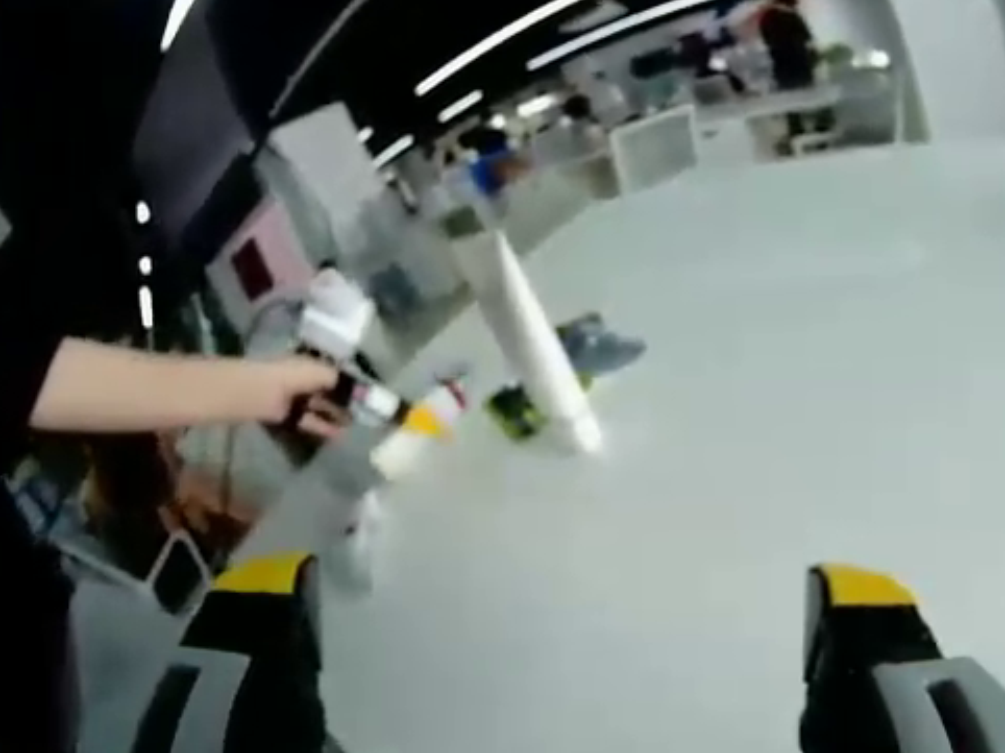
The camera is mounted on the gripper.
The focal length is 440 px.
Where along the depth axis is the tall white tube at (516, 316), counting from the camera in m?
0.291 metres.

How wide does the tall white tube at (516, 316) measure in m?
0.040 metres.

